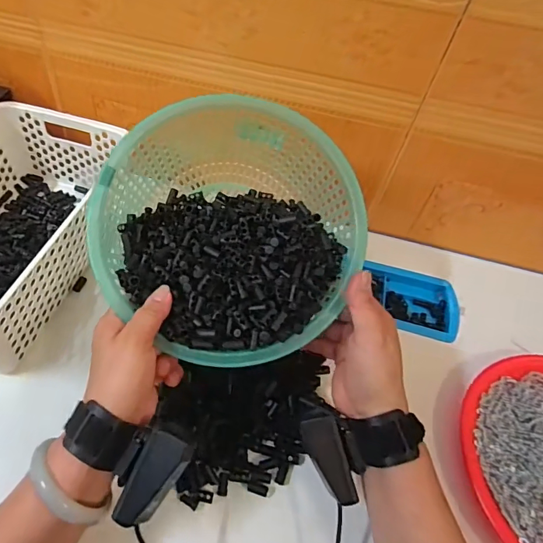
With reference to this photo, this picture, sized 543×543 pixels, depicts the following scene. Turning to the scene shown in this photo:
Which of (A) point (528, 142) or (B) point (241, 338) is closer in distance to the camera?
(B) point (241, 338)

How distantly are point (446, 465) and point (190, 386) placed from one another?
255 mm

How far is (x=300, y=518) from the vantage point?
0.41m

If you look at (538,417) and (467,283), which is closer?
(538,417)

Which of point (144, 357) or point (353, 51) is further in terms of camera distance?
point (353, 51)

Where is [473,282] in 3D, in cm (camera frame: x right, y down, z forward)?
(24.8, 1.1, 57.5)

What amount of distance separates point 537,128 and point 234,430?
44.8 cm

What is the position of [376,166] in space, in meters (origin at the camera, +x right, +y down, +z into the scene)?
(0.126, -0.131, 0.538)

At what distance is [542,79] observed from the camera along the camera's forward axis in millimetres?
446

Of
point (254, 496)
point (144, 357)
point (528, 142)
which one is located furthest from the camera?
point (528, 142)

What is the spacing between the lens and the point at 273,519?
1.330 feet

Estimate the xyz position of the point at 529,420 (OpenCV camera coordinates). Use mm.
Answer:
(258, 148, 486)

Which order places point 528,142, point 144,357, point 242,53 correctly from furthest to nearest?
point 528,142 → point 242,53 → point 144,357

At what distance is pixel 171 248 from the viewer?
0.40 meters

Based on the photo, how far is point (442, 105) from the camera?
0.47 meters

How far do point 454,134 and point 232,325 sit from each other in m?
0.34

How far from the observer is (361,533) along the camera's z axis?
0.40m

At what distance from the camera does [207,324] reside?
1.200ft

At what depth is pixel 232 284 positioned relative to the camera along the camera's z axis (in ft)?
1.23

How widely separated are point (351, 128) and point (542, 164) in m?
0.21

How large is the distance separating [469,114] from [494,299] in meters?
0.23

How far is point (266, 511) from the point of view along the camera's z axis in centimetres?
40.7

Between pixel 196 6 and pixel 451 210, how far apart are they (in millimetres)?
395
